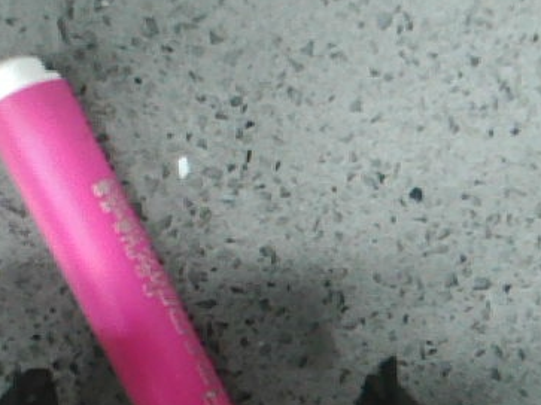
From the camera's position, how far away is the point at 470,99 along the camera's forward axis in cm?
14.6

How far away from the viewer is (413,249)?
0.14 metres

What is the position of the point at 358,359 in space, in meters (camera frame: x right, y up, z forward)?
(0.016, -0.030, 0.140)

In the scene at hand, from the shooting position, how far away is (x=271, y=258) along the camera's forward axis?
0.14 metres

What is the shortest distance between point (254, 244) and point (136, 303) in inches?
1.16

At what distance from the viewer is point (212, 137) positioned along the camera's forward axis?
134 millimetres

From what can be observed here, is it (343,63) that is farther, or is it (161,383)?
(343,63)

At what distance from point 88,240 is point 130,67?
1.41 inches

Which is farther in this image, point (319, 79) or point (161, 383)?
point (319, 79)

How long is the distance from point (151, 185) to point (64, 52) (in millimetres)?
28

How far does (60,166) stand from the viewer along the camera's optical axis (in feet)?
0.37

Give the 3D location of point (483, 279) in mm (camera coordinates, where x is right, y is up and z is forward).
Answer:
(41, -15, 146)

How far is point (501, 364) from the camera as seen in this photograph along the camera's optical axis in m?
0.15

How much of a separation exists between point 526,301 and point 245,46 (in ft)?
0.24

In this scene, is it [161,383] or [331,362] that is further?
[331,362]

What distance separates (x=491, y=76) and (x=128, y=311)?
3.29 inches

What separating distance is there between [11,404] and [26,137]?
41 mm

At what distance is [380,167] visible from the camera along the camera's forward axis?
14.1cm

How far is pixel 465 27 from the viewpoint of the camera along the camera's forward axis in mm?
146

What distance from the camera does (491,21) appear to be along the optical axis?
14.7 centimetres

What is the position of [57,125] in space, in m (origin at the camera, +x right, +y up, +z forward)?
(-0.033, 0.012, 0.113)
